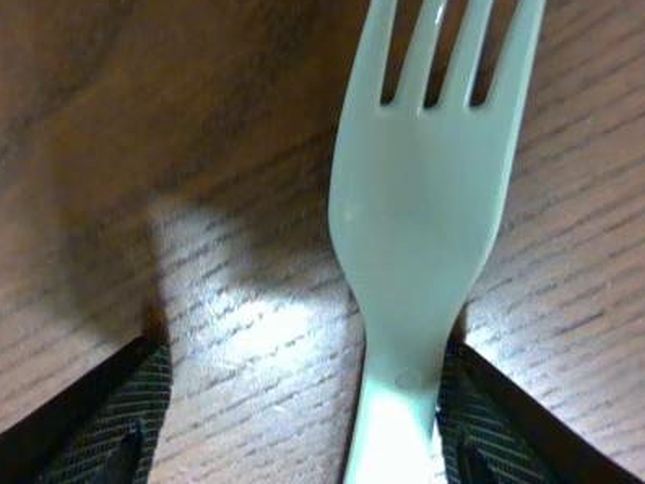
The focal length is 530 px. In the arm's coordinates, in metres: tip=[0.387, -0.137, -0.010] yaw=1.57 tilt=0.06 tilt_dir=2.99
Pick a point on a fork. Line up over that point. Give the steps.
Fork: pixel (424, 158)
Going straight down, the gripper lands at: (297, 374)
Gap right in the picture ≈ 0.017 m
Gap up in the picture ≈ 0.045 m
Picture right, in the arm's axes = (cos(yaw), sin(yaw)) = (cos(1.57), sin(1.57)) = (0.001, 1.000)
Picture up, in the arm's axes = (-sin(yaw), cos(yaw)) = (-1.000, 0.001)
Move = gap right * picture right + gap up * picture up = 0.017 * (0.001, 1.000) + 0.045 * (-1.000, 0.001) = (-0.045, 0.017) m
New position = tip + move = (0.387, -0.137) + (-0.045, 0.017) = (0.342, -0.120) m
Distance to move = sqrt((-0.045)^2 + 0.017^2) = 0.048 m
Lined up before the move (within 0.02 m)? 0.048 >= 0.02, so no
